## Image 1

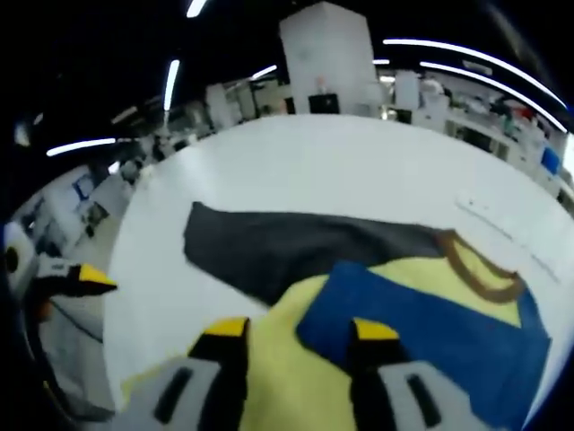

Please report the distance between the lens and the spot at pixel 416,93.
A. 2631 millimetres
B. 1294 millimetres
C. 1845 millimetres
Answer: B. 1294 millimetres
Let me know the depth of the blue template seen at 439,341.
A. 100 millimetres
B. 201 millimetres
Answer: A. 100 millimetres
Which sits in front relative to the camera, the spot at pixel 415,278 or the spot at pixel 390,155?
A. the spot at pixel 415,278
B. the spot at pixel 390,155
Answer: A. the spot at pixel 415,278
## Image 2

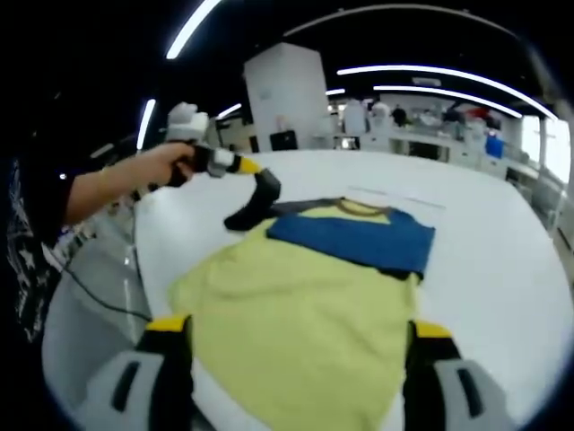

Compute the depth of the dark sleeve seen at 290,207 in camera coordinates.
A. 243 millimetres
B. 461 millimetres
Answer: B. 461 millimetres
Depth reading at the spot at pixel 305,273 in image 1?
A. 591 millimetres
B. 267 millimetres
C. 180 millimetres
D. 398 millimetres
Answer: C. 180 millimetres
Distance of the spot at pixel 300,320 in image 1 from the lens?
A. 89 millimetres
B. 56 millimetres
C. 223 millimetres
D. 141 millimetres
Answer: D. 141 millimetres
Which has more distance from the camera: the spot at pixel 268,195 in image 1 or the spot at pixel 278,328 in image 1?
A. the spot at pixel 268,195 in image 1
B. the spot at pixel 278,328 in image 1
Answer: A. the spot at pixel 268,195 in image 1
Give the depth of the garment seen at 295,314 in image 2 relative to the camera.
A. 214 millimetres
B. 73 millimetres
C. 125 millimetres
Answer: A. 214 millimetres
